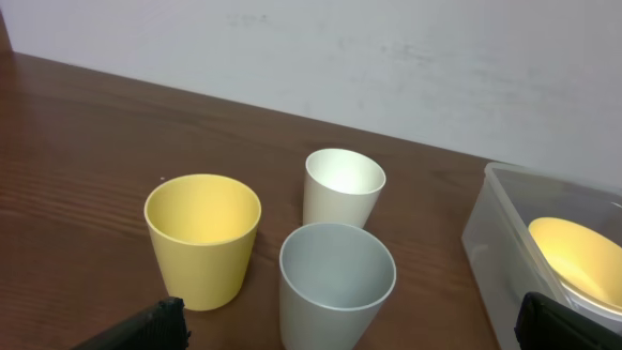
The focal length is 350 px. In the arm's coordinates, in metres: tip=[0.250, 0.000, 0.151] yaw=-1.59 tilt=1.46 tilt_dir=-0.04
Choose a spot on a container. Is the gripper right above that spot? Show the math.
Container: at (525, 195)
Spot straight below the gripper: below the picture
Offset right in the picture ≈ 0.221 m
Offset up in the picture ≈ 0.254 m
Picture right, in the arm's axes = (cos(yaw), sin(yaw)) = (cos(-1.59), sin(-1.59)) = (-0.019, -1.000)
Picture up, in the arm's axes = (-sin(yaw), cos(yaw)) = (1.000, -0.019)
Move = offset right × picture right + offset up × picture up = 0.221 × (-0.019, -1.000) + 0.254 × (1.000, -0.019) = (0.250, -0.226) m
Target = tip + move = (0.250, 0.000) + (0.250, -0.226) = (0.500, -0.226) m
Length of the move = √(0.250² + (-0.226)²) = 0.337 m
Lined up (within 0.02 m)? 0.337 ≥ 0.02, so no
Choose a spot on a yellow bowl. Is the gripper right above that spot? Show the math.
Yellow bowl: at (597, 270)
Spot straight below the gripper: below the picture
Offset right in the picture ≈ 0.296 m
Offset up in the picture ≈ 0.193 m
Picture right, in the arm's axes = (cos(yaw), sin(yaw)) = (cos(-1.59), sin(-1.59)) = (-0.019, -1.000)
Picture up, in the arm's axes = (-sin(yaw), cos(yaw)) = (1.000, -0.019)
Move = offset right × picture right + offset up × picture up = 0.296 × (-0.019, -1.000) + 0.193 × (1.000, -0.019) = (0.187, -0.300) m
Target = tip + move = (0.250, 0.000) + (0.187, -0.300) = (0.437, -0.300) m
Length of the move = √(0.187² + (-0.300)²) = 0.354 m
Lined up (within 0.02 m)? 0.354 ≥ 0.02, so no
